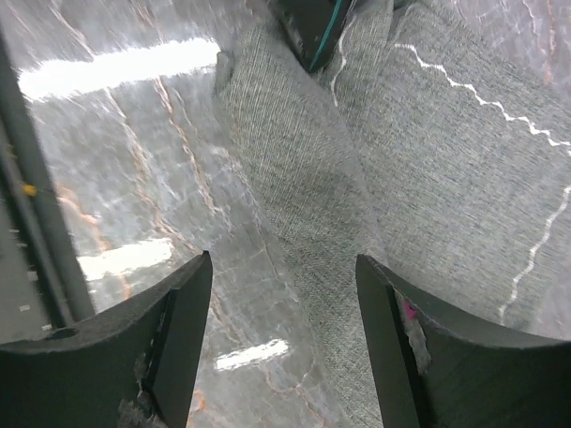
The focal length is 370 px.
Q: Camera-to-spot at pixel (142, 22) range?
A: about 17.8 centimetres
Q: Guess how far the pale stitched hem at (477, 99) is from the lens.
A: about 22.0 centimetres
